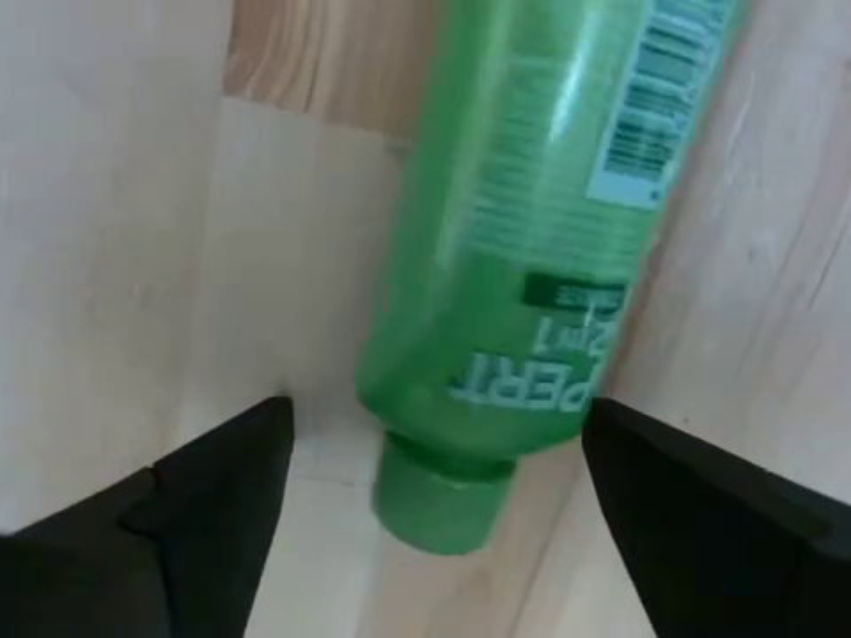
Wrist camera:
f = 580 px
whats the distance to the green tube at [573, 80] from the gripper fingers approximately 0.065 m
